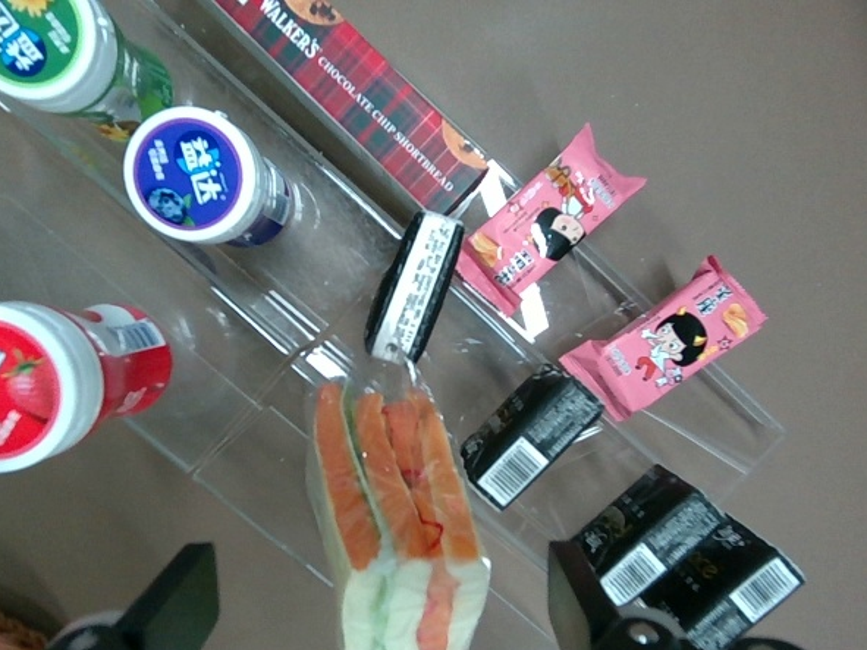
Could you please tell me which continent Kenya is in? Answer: Africa
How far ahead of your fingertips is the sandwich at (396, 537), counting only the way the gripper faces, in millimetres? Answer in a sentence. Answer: Looking down the gripper's axis, the fingertips are behind the sandwich at (396, 537) by 14mm.
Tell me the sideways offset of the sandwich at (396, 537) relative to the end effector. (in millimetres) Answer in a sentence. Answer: Centering the tool tip on the sandwich at (396, 537) calls for a sideways translation of 2mm to the right.
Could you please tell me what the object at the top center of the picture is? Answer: It is a red plaid box of Walker's chocolate chip shortbread.
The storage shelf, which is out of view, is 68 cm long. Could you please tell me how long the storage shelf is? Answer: 68 cm
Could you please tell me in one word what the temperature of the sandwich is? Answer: Unknown
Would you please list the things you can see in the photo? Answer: I can see a clear plastic tray, a wrapped sandwich, a plaid shortbread box, pink snack packets, small black packages, and round containers with white lids.
